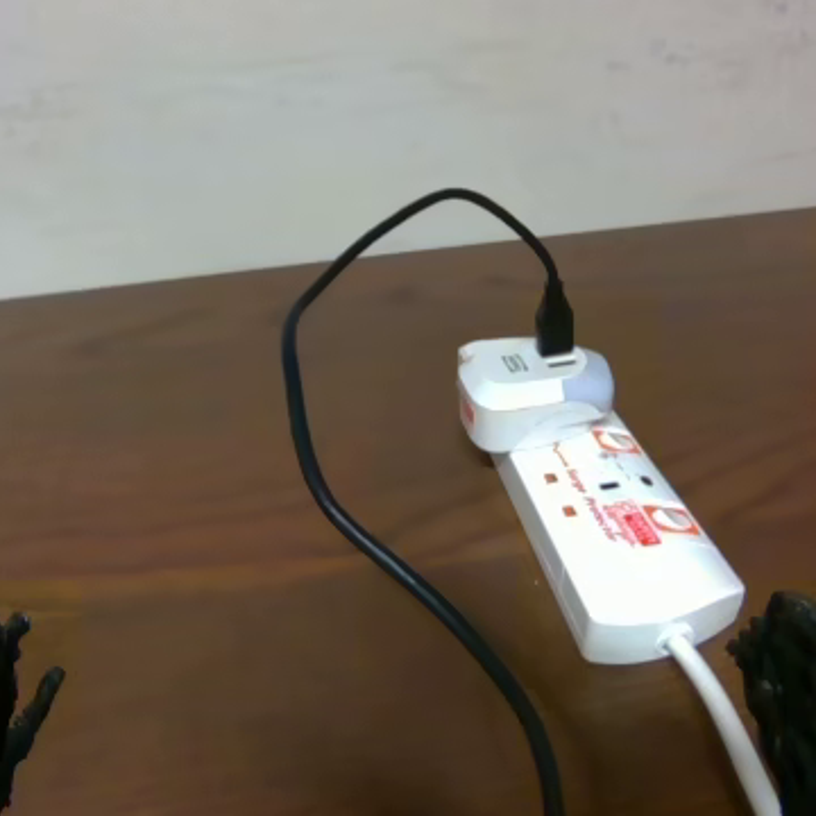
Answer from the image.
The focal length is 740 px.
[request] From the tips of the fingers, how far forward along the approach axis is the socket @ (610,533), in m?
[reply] 0.17 m.
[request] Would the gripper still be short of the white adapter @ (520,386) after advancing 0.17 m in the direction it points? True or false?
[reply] True.
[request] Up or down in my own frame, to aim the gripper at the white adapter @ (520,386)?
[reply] Down.
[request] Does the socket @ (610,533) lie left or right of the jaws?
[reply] Right.
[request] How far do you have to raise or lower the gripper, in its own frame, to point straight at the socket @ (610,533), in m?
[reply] 0.09 m down.
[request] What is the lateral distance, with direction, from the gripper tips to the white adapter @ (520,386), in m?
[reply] 0.07 m to the right.
